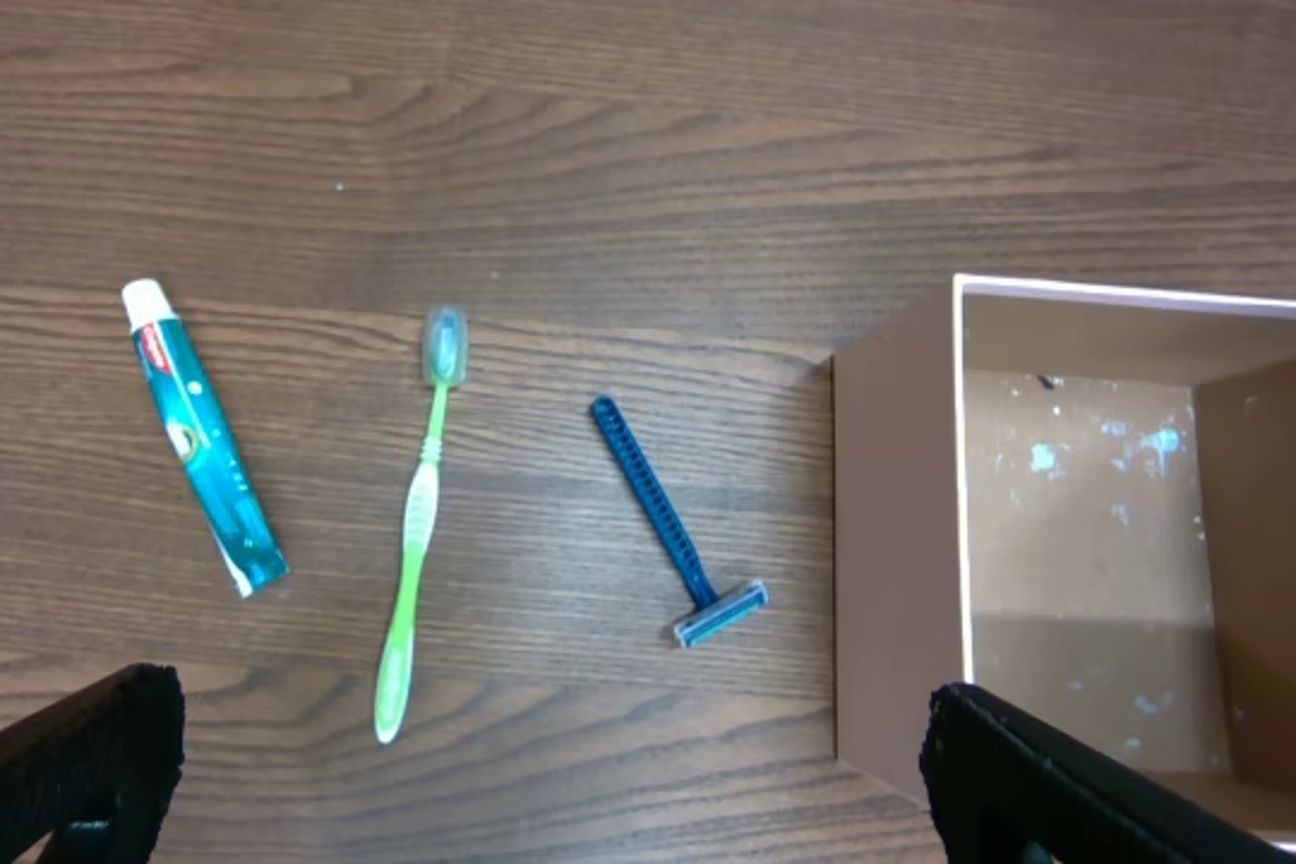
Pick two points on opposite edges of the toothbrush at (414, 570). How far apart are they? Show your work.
True size ≈ 18.3 cm
Edge pixels: (391, 739), (451, 309)
Size in pixels = √((451 − 391)² + (739 − 309)²) = 434 px
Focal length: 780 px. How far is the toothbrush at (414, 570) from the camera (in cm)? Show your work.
Depth = focal length × true size ÷ size in pixels = 780 × 18.3 ÷ 434 = 32.9 cm
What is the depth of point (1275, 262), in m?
0.399
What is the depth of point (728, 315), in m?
0.373
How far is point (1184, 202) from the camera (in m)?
0.402
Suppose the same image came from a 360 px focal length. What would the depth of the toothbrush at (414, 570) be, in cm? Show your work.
Depth = focal length × true size ÷ size in pixels = 360 × 18.3 ÷ 434 = 15.2 cm
